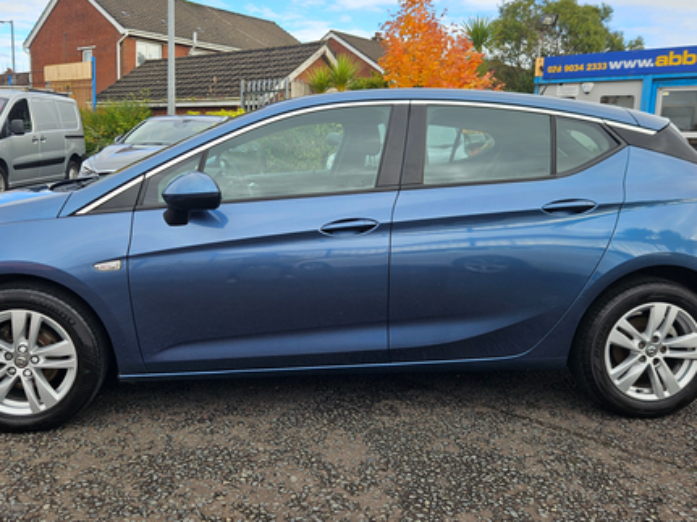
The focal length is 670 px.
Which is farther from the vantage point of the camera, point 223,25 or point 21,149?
point 223,25

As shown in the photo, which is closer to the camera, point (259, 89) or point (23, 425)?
point (23, 425)

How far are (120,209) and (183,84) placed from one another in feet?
79.5

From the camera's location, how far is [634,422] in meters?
3.27

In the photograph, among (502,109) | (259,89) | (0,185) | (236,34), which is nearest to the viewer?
(502,109)

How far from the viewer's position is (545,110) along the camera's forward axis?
3.26 m

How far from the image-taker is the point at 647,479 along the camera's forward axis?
2.75 meters

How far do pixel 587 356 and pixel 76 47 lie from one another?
3843 centimetres

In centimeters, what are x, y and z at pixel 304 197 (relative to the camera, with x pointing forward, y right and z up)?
(297, -20, 28)

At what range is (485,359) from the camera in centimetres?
317

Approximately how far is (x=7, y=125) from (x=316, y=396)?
949cm

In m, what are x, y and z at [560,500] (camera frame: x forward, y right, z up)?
(2.57, 0.78, -0.88)

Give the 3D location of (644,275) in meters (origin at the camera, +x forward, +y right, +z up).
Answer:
(3.22, 1.37, -0.06)

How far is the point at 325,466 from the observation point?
2.75 metres

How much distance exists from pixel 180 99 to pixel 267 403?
22.6 m

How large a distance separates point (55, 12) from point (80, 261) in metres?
39.7

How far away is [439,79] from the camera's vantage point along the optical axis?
1740cm

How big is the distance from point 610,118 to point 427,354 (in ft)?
4.81

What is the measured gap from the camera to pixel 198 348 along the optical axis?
2.97 meters

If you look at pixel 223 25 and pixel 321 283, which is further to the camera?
pixel 223 25

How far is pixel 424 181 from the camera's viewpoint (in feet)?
10.1

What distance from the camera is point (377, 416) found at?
3.25 metres

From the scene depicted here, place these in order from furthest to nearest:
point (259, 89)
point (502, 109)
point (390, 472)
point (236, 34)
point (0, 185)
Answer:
point (236, 34), point (259, 89), point (0, 185), point (502, 109), point (390, 472)
